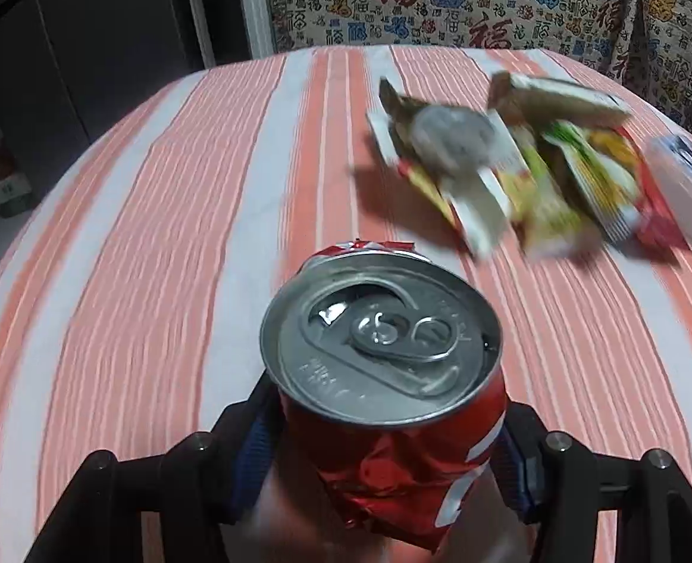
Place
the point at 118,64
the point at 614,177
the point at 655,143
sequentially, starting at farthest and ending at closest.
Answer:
the point at 118,64 > the point at 655,143 > the point at 614,177

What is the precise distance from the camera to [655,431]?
3.71 inches

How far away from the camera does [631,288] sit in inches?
5.27

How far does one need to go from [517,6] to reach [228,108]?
2.556 feet

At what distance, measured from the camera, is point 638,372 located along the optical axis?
0.361 ft

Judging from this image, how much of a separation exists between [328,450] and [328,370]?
17 mm

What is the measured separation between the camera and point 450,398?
0.217 ft

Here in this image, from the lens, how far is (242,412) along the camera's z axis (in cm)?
9.3

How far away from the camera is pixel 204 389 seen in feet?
0.41

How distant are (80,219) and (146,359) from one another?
0.13 meters

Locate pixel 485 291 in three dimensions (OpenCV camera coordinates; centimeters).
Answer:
(5.7, 0.4, 14.1)

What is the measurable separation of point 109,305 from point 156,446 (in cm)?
7.5

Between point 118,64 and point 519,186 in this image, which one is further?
point 118,64

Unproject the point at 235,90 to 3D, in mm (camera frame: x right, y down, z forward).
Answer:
(-95, -158, 266)

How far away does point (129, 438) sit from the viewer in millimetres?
111

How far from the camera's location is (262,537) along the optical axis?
0.322 ft

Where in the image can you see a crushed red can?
(390, 408)

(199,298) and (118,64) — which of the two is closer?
(199,298)
